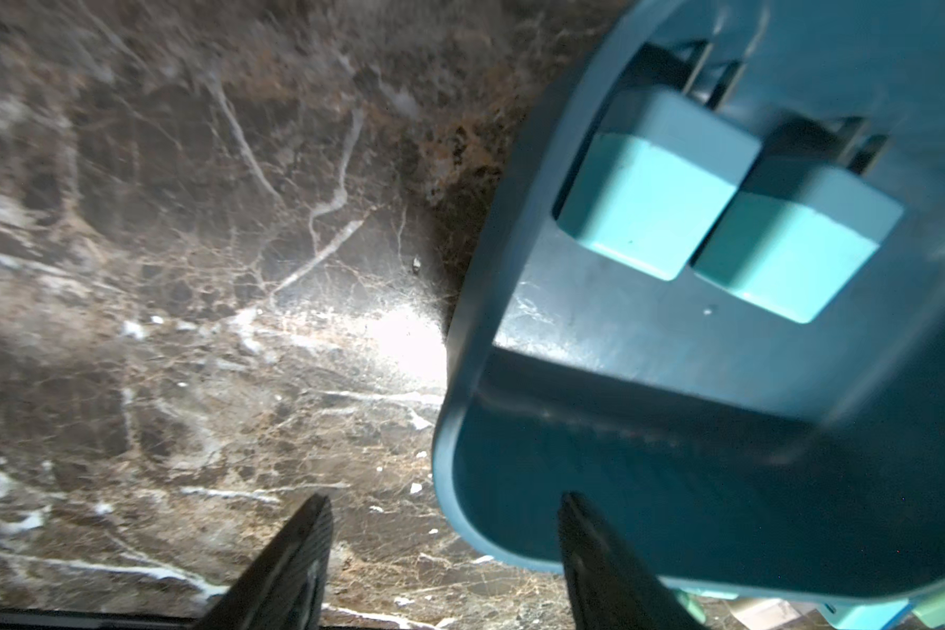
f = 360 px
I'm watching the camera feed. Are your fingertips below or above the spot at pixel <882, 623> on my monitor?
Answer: above
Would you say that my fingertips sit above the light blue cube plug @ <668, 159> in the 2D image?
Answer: no
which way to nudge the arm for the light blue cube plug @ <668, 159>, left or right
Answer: right
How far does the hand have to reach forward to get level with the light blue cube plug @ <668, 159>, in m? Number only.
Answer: 0.047
